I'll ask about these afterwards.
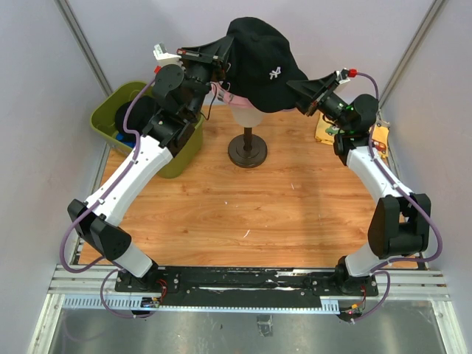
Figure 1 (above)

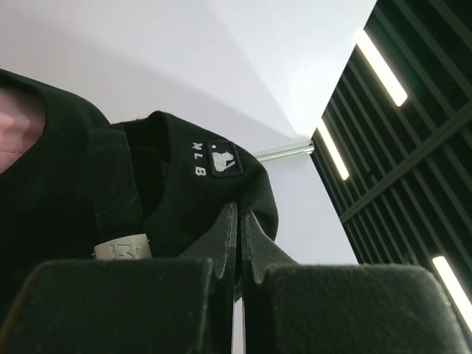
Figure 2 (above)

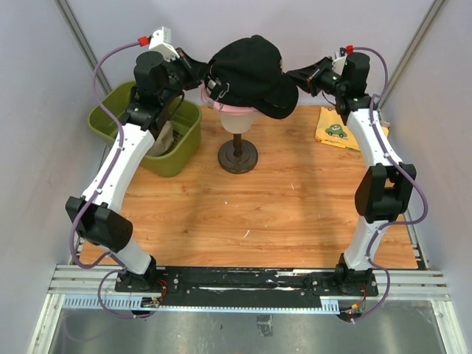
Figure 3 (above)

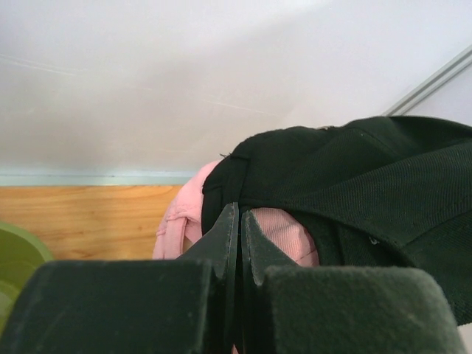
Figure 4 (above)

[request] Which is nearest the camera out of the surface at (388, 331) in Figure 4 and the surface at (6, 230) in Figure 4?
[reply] The surface at (388, 331) in Figure 4.
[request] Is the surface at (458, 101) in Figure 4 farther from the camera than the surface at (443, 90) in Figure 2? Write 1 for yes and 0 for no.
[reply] 0
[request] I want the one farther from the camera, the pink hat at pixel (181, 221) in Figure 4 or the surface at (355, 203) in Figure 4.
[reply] The pink hat at pixel (181, 221) in Figure 4.
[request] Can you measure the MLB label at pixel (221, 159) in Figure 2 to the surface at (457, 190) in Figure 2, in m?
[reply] 2.05m.
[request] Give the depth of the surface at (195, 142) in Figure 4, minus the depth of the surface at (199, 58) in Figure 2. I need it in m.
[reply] 0.09m.
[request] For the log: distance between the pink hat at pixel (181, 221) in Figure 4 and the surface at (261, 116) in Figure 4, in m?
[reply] 0.46m.
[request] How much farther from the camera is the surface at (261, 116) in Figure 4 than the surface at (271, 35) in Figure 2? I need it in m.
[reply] 0.09m.
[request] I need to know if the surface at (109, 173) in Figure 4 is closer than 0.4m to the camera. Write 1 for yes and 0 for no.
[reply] 0
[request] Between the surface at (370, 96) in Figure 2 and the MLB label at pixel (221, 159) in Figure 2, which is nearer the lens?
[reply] The MLB label at pixel (221, 159) in Figure 2.
